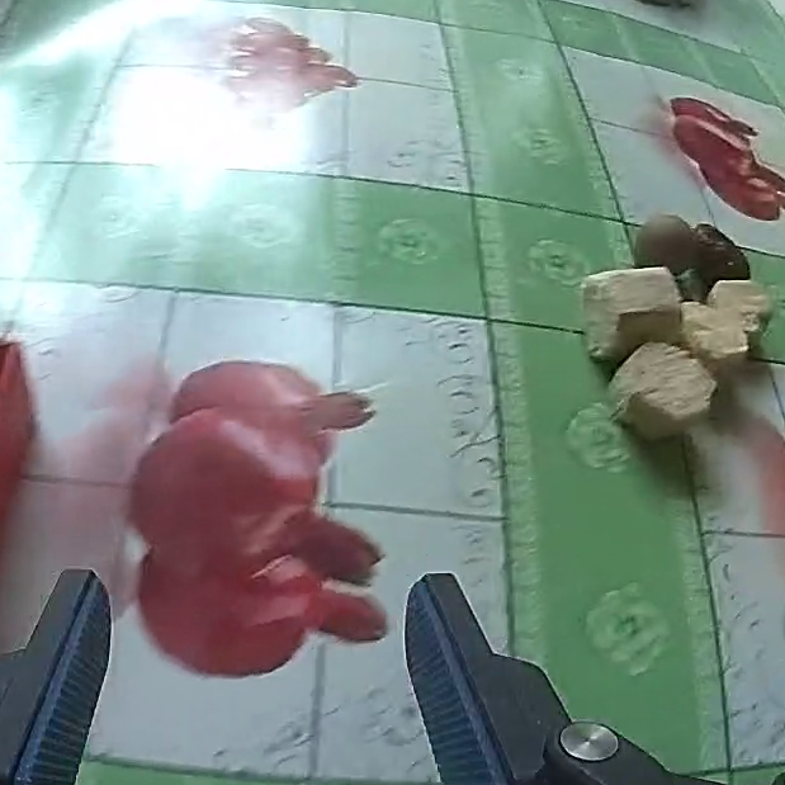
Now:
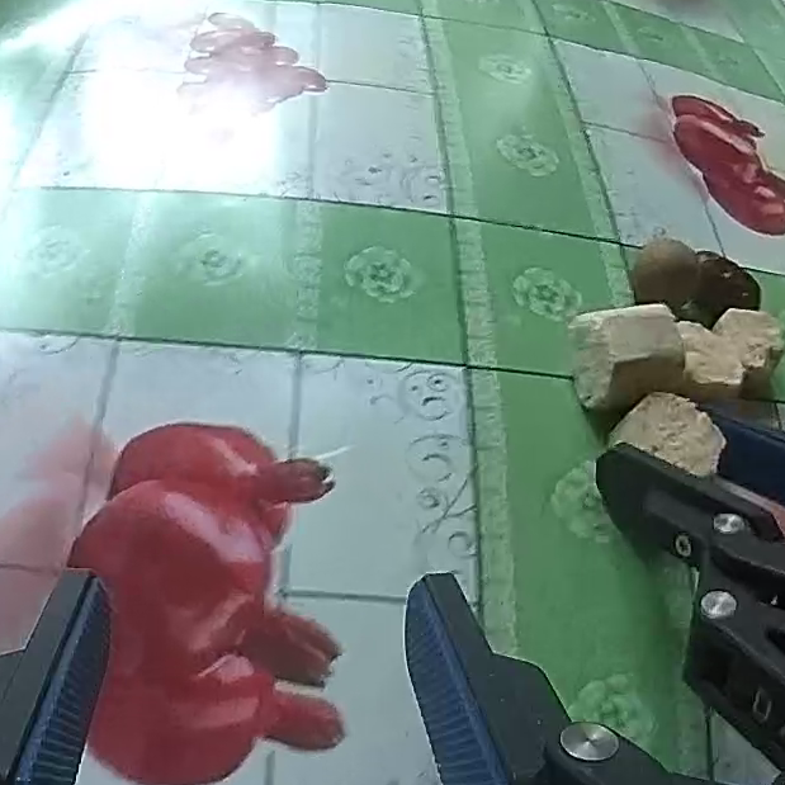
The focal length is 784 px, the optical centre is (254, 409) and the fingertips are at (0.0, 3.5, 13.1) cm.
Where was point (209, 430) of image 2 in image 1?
[260, 367]
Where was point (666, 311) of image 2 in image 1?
[666, 273]
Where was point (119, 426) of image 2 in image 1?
[179, 363]
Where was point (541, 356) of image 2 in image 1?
[554, 313]
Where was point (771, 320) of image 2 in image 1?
[760, 289]
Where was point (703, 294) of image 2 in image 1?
[699, 264]
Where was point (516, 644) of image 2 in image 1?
[539, 562]
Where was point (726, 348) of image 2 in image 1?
[725, 321]
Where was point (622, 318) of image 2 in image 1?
[626, 278]
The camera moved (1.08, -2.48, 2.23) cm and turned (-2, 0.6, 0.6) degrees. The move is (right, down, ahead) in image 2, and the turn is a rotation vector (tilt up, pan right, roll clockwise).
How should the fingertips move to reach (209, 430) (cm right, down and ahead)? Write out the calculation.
Match in image 1: (260, 367)
Lens distortion: small
Without the rotation = (260, 367) rotated by (2, -0.6, -0.6) degrees = (251, 339)
Parallax in y = 339 − 430 = -91 px
Pixels from centre = 339 − 409 = -70 px
Depth = (focal length × move down − pixels from centre × move ahead) / parallax = (784 × (-2.48) − (-70) × 2.23) / (-91) = (-1944.32 − (-156.1)) / (-91) = -1788.22 / (-91) = 19.7 cm
Right of the camera = (x − centre x) × depth / focal length = (209 − 254) × 19.7 / 784 = -1.1 cm
Down from the camera = (y − centre y) × depth / focal length = (430 − 409) × 19.7 / 784 = 0.5 cm
From the fingertips = (right, down, depth) − fingertips = (-1.1, 0.5, 19.7) − (0.0, 3.5, 13.1) = (-1.1, -3.0, 6.6) cm
Would closing now pinch that exact spot? no
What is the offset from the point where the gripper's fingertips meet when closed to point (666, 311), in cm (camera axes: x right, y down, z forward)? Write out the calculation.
Match in image 1: (666, 273)
Lens distortion: too large to triangulate
Depth ≈ 19.8 cm
Right of the camera ≈ 11.6 cm
Down from the camera ≈ -2.8 cm
From the fingertips = (right, down, depth) − fingertips = (11.6, -2.8, 19.8) − (0.0, 3.5, 13.1) = (11.6, -6.3, 6.7) cm
Would closing now pinch that exact spot? no
